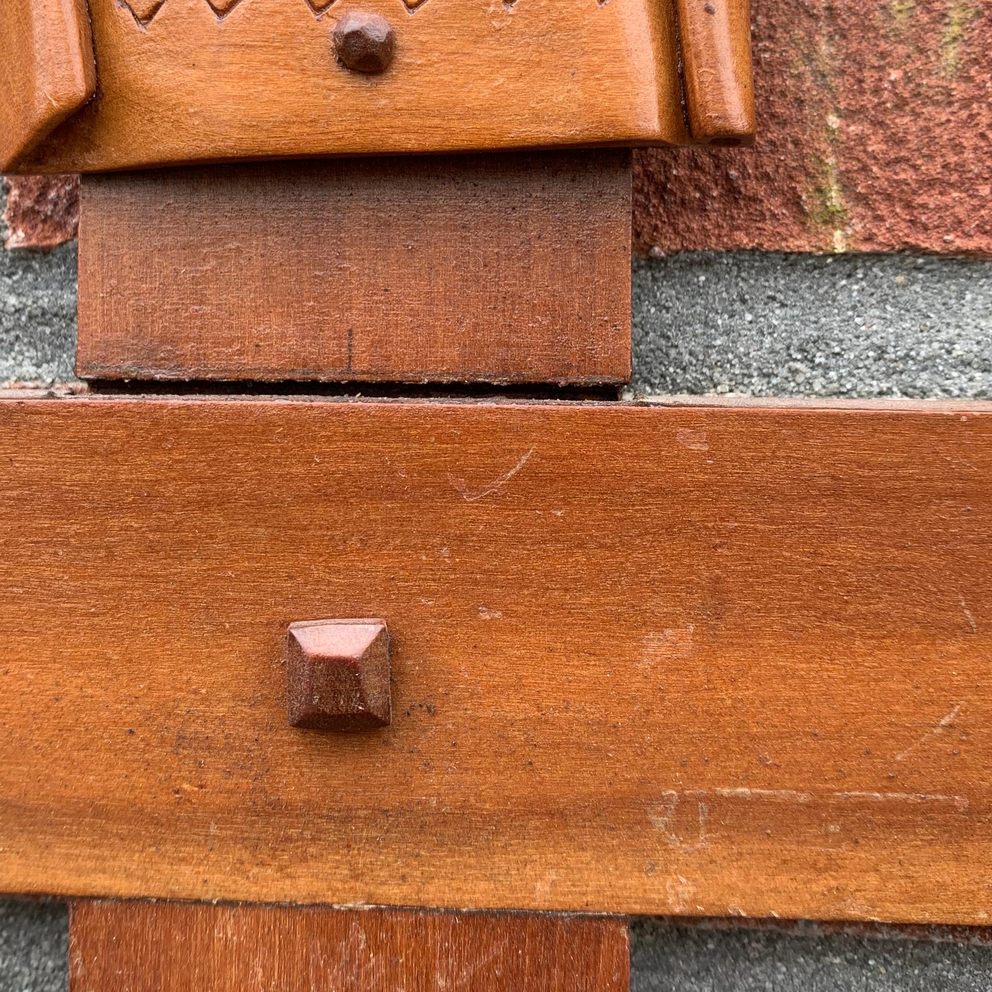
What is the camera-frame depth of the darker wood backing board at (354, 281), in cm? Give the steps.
Opposite edges: (79, 268), (629, 268)
Actual size across the line of sight ~ 4.9 cm
Size in the image = 629 - 79 = 550 px
Focal length ~ 1550 px
Depth = focal length * actual size / size in the image = 1550 * 4.9 / 550 = 13.8 cm
